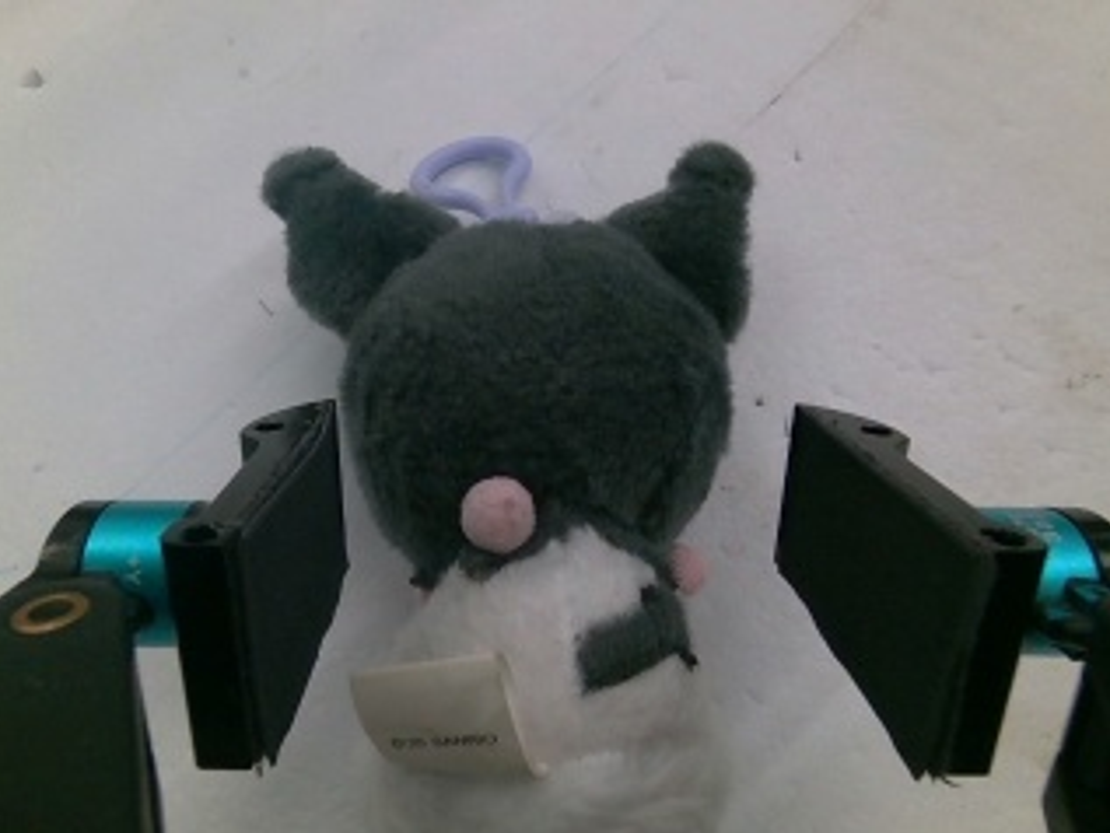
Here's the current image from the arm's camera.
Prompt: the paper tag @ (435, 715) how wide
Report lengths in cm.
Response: 1.7

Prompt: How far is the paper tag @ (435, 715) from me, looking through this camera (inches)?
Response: 3.3

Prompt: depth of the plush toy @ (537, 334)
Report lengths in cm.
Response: 10.7

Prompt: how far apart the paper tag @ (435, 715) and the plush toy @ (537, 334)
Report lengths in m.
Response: 0.052

